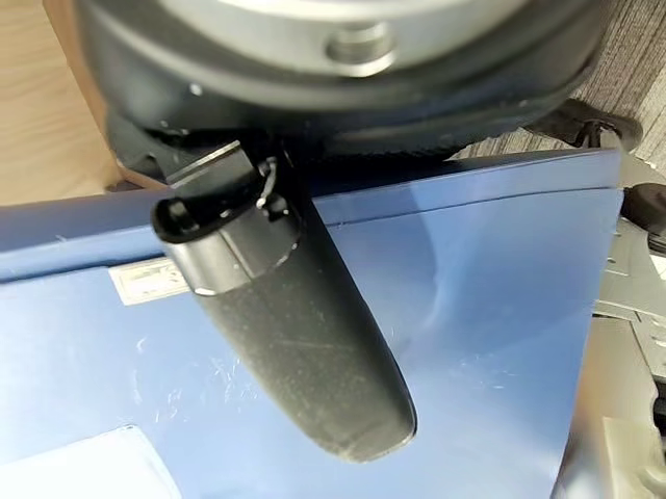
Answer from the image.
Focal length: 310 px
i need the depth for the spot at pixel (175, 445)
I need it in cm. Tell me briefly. Around 13.4cm.
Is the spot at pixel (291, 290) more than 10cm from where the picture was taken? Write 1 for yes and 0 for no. 0
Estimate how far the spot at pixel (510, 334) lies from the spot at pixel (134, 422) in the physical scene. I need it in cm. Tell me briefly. About 16.5cm apart.
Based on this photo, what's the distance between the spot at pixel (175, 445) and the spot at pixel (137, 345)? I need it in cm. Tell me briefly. Roughly 5.7cm in a straight line.
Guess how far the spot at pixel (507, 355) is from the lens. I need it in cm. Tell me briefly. Maybe 15.3cm.
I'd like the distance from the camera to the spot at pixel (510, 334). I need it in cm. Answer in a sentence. It's roughly 14.7cm from the lens.
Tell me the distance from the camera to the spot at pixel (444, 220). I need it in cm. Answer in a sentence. I'd say 11.2cm.
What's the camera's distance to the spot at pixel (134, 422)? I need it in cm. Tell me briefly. Roughly 12.4cm.
